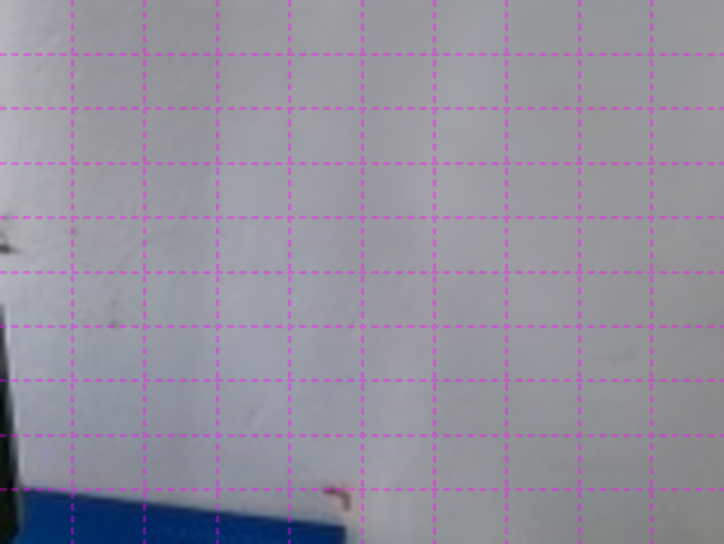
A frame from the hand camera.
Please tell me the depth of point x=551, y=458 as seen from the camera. Approximately 0.325 m
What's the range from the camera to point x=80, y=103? Approximately 0.302 m
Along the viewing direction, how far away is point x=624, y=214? Approximately 0.302 m
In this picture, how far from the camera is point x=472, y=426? Approximately 0.323 m
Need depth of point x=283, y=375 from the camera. Approximately 0.322 m
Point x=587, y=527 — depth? Approximately 0.331 m
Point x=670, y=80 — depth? Approximately 0.291 m
